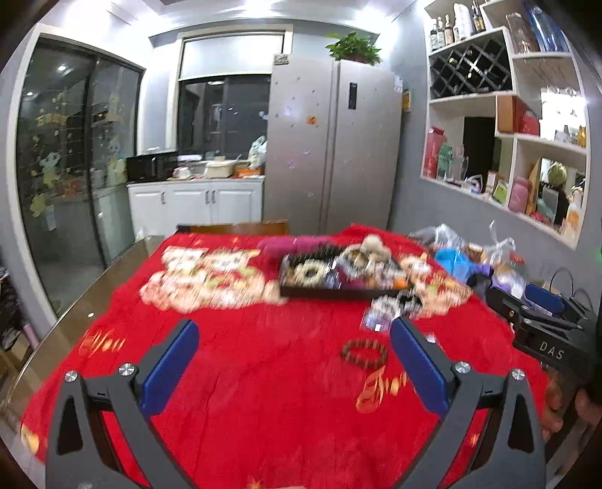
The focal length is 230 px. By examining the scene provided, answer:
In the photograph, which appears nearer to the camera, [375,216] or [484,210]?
[484,210]

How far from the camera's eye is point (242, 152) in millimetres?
2129

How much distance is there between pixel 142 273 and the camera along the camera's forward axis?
501 millimetres

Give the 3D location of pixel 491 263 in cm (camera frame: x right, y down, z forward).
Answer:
(62.9, 3.8, 54.3)

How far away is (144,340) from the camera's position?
322 millimetres

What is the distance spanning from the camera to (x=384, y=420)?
233 millimetres

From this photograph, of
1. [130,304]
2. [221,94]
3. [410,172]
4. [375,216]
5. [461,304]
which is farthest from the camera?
[221,94]

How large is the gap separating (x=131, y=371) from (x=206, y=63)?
263.9 cm

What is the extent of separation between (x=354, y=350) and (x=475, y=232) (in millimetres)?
868

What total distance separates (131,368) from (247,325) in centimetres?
35.0

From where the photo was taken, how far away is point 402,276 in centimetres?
50.5

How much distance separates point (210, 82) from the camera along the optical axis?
1.79 meters

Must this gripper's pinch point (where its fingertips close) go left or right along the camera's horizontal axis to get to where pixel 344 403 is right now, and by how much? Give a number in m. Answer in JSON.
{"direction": "right", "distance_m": 0.067}

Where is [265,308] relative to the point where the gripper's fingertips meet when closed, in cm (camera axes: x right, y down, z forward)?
(-6.0, 7.8, 31.8)

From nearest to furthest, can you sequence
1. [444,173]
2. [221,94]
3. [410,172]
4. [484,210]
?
[484,210], [444,173], [410,172], [221,94]

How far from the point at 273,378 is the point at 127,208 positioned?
244.1cm

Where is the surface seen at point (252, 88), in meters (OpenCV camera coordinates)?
(-0.423, -1.615, 1.857)

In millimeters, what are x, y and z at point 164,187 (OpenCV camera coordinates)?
(-1156, -568, 1759)

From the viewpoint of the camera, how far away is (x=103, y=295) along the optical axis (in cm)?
42.1

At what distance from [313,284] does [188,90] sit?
2.50 meters

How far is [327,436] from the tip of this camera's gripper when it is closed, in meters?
0.22

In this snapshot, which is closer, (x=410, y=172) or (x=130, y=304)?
(x=130, y=304)

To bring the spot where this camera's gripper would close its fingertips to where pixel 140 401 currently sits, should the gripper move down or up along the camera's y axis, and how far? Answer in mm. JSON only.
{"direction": "down", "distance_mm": 18}

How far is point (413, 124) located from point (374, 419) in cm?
161.1

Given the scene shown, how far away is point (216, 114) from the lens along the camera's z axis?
1.96 meters

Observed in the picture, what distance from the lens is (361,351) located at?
35.3 cm

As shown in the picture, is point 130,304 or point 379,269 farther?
point 379,269
